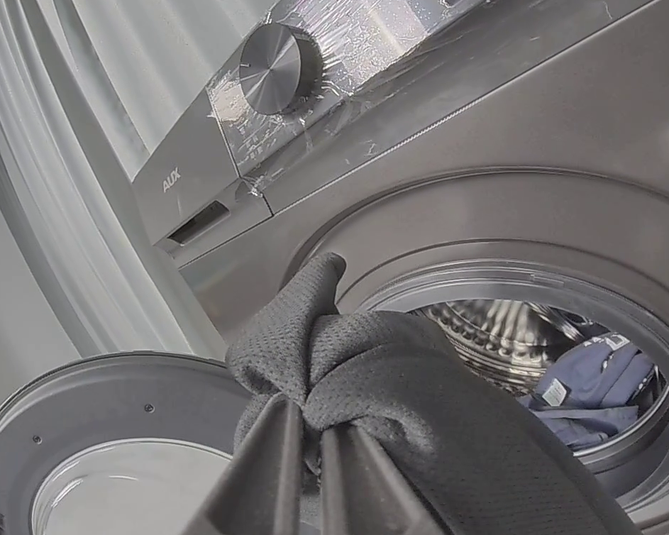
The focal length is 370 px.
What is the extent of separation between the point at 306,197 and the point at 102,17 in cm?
133.7

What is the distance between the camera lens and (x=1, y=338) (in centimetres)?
289.3

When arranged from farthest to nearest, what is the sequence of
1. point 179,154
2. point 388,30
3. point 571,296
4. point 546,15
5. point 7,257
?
1. point 7,257
2. point 179,154
3. point 571,296
4. point 388,30
5. point 546,15

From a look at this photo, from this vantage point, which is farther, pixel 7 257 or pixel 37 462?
pixel 7 257

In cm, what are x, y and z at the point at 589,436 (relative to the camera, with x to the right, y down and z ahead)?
(28.9, 20.1, 36.7)

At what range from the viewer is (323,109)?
8.43 inches

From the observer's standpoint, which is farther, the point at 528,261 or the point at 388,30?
the point at 528,261

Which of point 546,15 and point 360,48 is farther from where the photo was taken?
point 360,48

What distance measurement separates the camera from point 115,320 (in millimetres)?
1764

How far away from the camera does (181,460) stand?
0.352m

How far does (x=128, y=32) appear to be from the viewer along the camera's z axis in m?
0.941

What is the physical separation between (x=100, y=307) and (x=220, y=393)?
189.8 cm

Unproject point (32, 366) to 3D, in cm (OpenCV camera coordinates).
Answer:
(-302.4, 114.5, 305.2)

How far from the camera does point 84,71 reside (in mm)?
1068

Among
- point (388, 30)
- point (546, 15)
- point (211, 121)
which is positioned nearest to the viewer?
point (546, 15)

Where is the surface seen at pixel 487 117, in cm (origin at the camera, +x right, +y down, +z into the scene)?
(8.3, -7.7, 17.9)

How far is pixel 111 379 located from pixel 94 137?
129.2cm

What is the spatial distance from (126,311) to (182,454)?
149.4cm

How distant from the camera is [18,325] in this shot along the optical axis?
9.931ft

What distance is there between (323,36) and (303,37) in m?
0.012

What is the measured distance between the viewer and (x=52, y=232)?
5.977 feet

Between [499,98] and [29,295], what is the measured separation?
4427 mm

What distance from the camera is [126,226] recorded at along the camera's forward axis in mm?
1257
